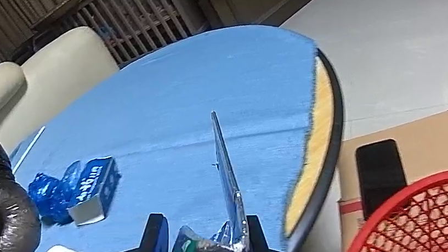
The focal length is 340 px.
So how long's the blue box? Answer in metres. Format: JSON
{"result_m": 0.097}
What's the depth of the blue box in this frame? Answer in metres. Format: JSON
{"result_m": 0.418}
